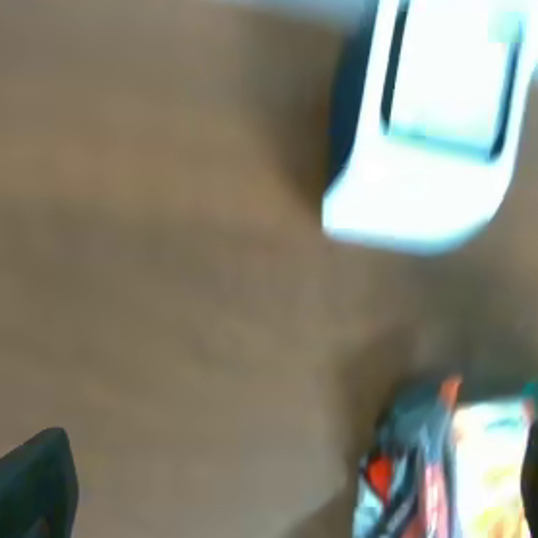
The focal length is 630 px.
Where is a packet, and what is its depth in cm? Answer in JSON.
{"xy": [403, 488], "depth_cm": 30.3}
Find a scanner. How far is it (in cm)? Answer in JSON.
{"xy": [436, 111], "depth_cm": 31.6}
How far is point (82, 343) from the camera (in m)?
0.297
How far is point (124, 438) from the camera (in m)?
0.293
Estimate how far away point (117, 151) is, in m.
0.326
